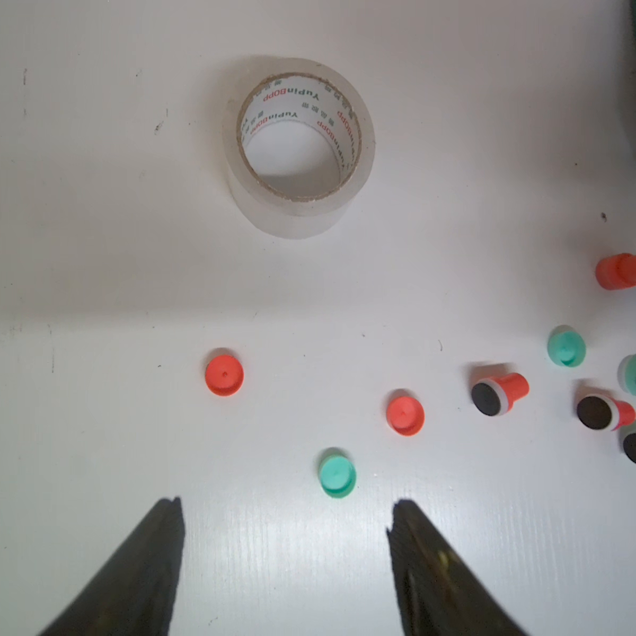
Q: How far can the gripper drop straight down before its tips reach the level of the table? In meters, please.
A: approximately 0.157 m
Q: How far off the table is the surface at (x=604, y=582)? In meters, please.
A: approximately 0.000 m
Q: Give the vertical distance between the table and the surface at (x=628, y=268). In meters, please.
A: approximately 0.020 m
